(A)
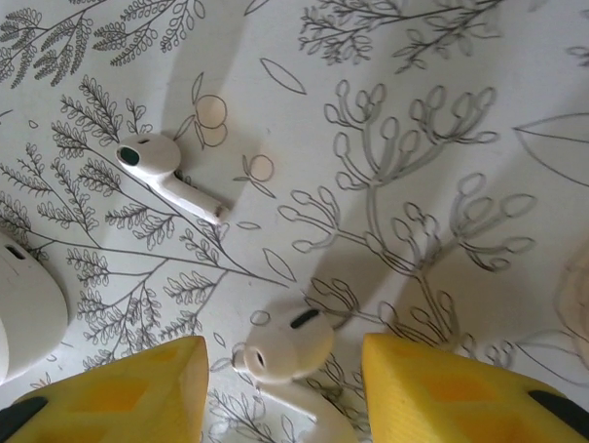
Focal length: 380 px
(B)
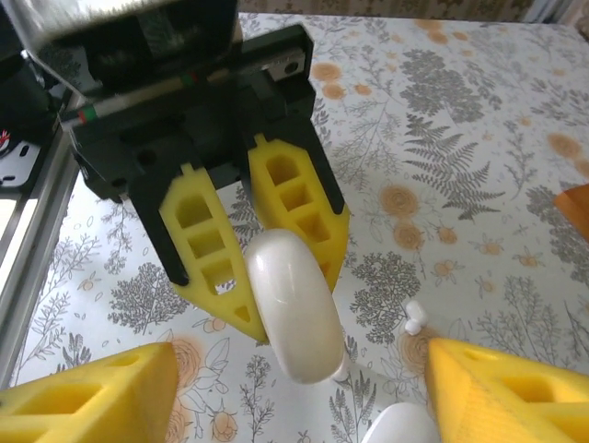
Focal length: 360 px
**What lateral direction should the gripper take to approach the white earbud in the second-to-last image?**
left

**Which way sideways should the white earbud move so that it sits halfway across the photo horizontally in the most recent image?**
left

